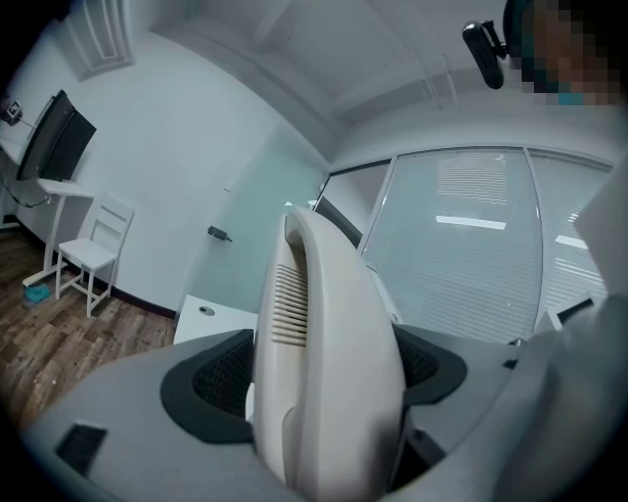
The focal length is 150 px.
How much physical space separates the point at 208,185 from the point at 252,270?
91.7 cm

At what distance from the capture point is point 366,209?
2646mm

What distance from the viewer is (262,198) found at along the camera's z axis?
146.6cm

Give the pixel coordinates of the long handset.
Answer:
(324,373)

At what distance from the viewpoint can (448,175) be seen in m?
0.811

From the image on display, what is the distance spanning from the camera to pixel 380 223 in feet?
3.537

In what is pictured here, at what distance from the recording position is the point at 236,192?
131.7cm

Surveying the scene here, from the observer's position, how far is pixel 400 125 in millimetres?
1313

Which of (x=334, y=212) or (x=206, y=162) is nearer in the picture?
(x=206, y=162)

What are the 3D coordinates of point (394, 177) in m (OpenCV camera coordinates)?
(0.677, -0.622, 1.139)

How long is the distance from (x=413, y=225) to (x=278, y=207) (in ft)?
4.159

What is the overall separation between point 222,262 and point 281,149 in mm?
1325

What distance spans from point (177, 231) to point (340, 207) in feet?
7.002

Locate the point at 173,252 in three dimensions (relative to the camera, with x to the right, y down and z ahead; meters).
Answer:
(-1.225, 0.012, 1.075)

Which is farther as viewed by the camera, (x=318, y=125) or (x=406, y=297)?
(x=318, y=125)

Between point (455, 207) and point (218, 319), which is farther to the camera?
point (455, 207)

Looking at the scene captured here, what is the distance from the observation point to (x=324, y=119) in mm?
1812

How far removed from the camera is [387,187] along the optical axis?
1.153 m
